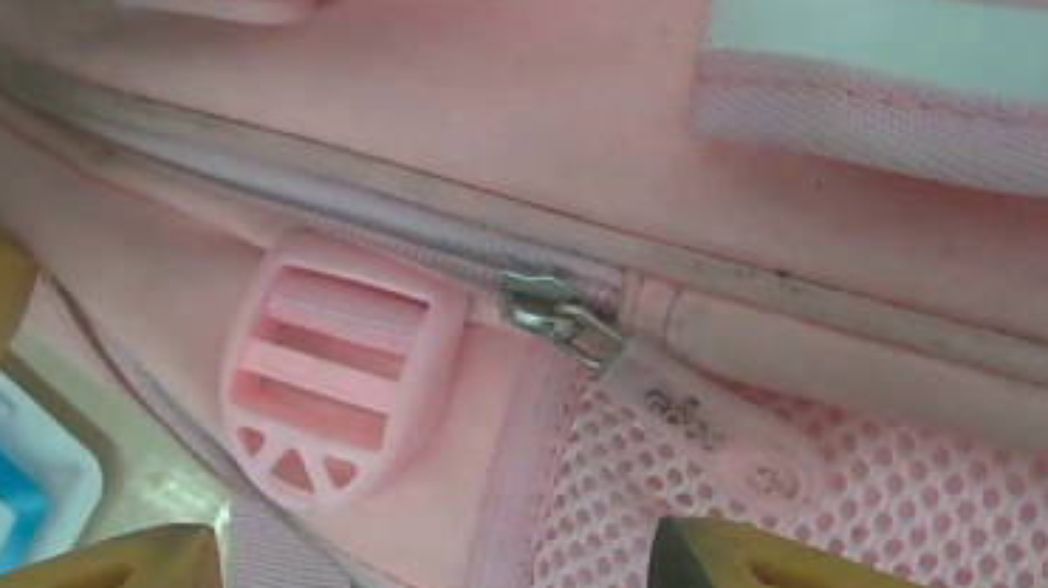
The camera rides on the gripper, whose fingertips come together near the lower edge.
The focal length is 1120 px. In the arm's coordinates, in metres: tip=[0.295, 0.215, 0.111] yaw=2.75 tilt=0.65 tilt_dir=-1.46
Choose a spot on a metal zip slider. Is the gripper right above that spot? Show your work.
Metal zip slider: at (738, 439)
Spot straight below the gripper: (591, 465)
Gap right in the image ≈ 0.019 m
Gap up in the image ≈ 0.004 m
Image right, in the arm's axes = (cos(yaw), sin(yaw)) = (cos(2.75), sin(2.75)) = (-0.924, 0.382)
Image up, in the arm's axes = (-sin(yaw), cos(yaw)) = (-0.382, -0.924)
Move = gap right · image right + gap up · image up = 0.019 · (-0.924, 0.382) + 0.004 · (-0.382, -0.924) = (-0.019, 0.004) m
Goal = tip + move = (0.295, 0.215) + (-0.019, 0.004) = (0.276, 0.219) m
Distance to move = √((-0.019)² + 0.004²) = 0.019 m
Lined up (within 0.02 m)? 0.019 < 0.02, so yes
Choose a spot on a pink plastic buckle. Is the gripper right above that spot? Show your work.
Pink plastic buckle: at (343, 349)
Spot straight below the gripper: (591, 465)
Gap right in the image ≈ -0.036 m
Gap up in the image ≈ 0.014 m
Image right, in the arm's axes = (cos(yaw), sin(yaw)) = (cos(2.75), sin(2.75)) = (-0.924, 0.382)
Image up, in the arm's axes = (-sin(yaw), cos(yaw)) = (-0.382, -0.924)
Move = gap right · image right + gap up · image up = -0.036 · (-0.924, 0.382) + 0.014 · (-0.382, -0.924) = (0.028, -0.027) m
Goal = tip + move = (0.295, 0.215) + (0.028, -0.027) = (0.323, 0.188) m
Distance to move = √(0.028² + (-0.027)²) = 0.039 m
Lined up (within 0.02 m)? 0.039 ≥ 0.02, so no
